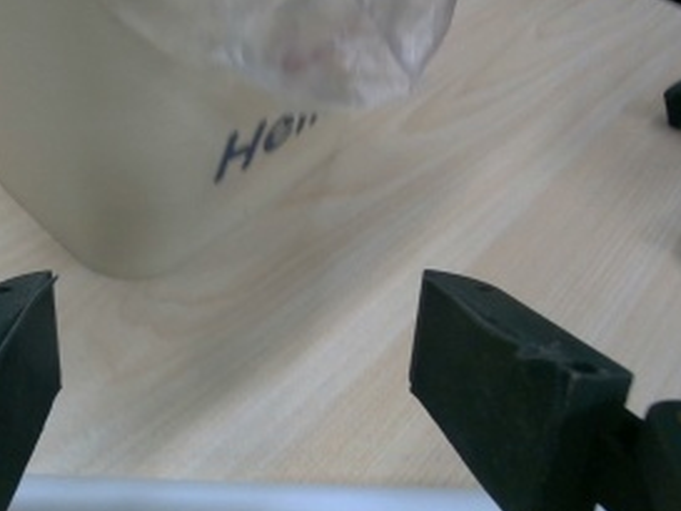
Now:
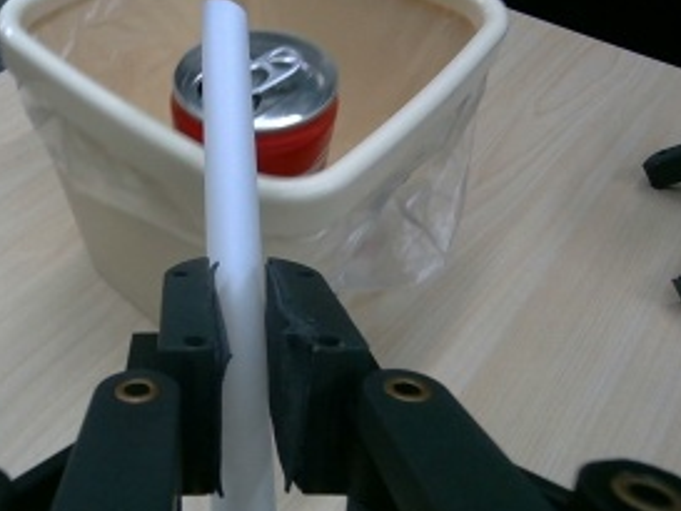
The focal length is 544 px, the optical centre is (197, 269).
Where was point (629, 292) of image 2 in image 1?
[637, 235]
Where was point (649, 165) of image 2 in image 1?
[671, 95]
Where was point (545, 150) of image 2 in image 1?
[545, 73]
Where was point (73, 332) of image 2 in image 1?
out of view
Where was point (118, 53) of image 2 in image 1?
out of view
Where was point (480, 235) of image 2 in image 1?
[457, 148]
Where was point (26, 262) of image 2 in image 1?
out of view
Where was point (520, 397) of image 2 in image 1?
hidden
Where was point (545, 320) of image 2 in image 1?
[529, 253]
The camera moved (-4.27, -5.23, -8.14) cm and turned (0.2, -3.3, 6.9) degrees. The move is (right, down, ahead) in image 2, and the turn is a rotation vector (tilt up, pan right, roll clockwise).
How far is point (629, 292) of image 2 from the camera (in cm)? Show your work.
In image 1: (637, 235)
Lens distortion: small
Corrected for the turn = (637, 235) rotated by (-0.2, 3.3, -6.9) degrees = (683, 178)
Shift in y = 178 - 292 = -114 px
Pixels from centre = 178 - 269 = -91 px
Depth = (focal length * move down - pixels from centre * move ahead) / shift = (544 * (-5.23) - (-91) * (-8.14)) / (-114) = (-2845.12 - 740.74) / (-114) = -3585.86 / (-114) = 31.5 cm
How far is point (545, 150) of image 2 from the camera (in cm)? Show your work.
In image 1: (545, 73)
Lens distortion: small
Corrected for the turn = (545, 73) rotated by (-0.2, 3.3, -6.9) degrees = (563, 24)
Shift in y = 24 - 150 = -126 px
Pixels from centre = 24 - 269 = -245 px
Depth = (focal length * move down - pixels from centre * move ahead) / shift = (544 * (-5.23) - (-245) * (-8.14)) / (-126) = (-2845.12 - 1994.3) / (-126) = -4839.42 / (-126) = 38.4 cm
